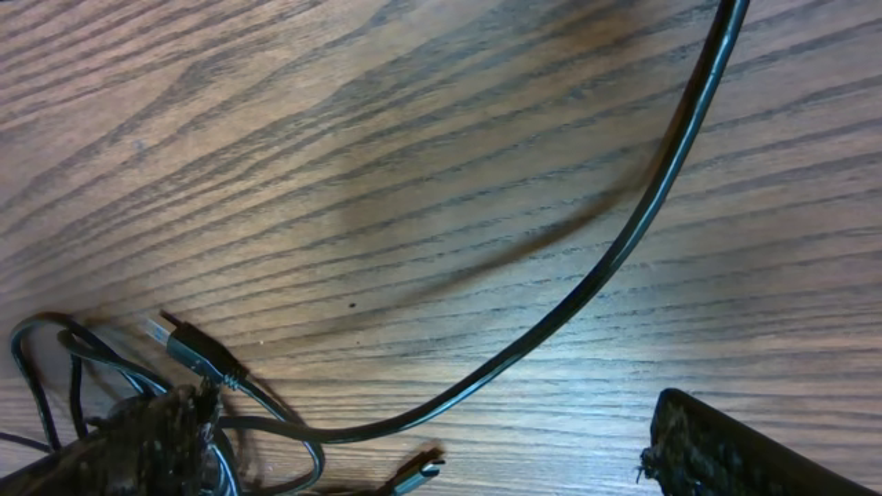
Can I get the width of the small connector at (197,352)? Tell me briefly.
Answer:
The width of the small connector at (197,352) is 1.7 centimeters.
